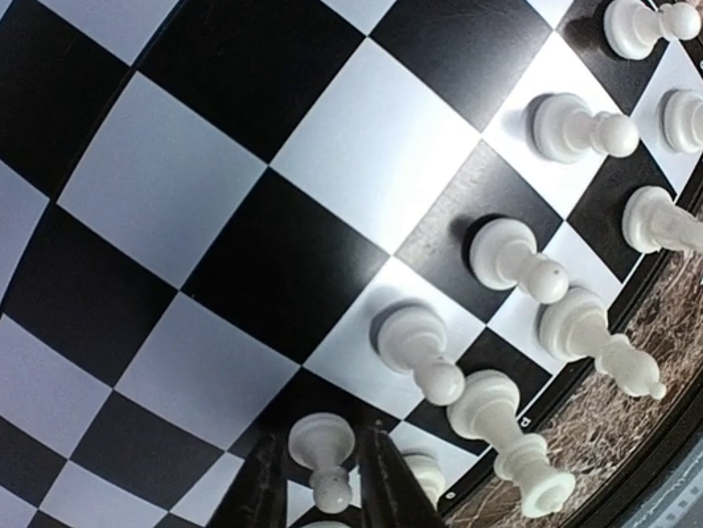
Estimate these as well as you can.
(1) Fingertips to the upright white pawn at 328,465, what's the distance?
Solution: 0.4cm.
